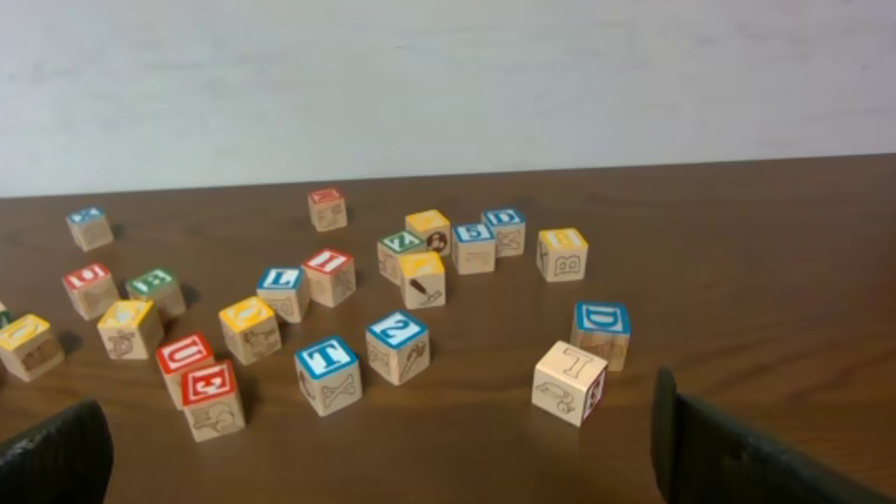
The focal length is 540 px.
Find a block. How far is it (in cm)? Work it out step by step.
Position in the image: (569, 371)
Edge pixels: (536, 366), (600, 398)
Size in the image = √((600 - 536)² + (398 - 366)²) = 72 px
True size ≈ 3.9 cm
Depth = focal length · true size / size in the image = 540 · 3.9 / 72 = 29.2 cm
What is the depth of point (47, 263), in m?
0.51
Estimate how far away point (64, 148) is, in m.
0.62
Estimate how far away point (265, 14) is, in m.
0.54
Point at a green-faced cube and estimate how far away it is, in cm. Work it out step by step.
Position in the image: (403, 245)
Edge pixels: (381, 272), (411, 233)
Size in the image = √((411 - 381)² + (272 - 233)²) = 49 px
True size ≈ 3.9 cm
Depth = focal length · true size / size in the image = 540 · 3.9 / 49 = 43.0 cm
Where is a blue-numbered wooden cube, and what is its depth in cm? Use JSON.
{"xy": [602, 316], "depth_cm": 33.6}
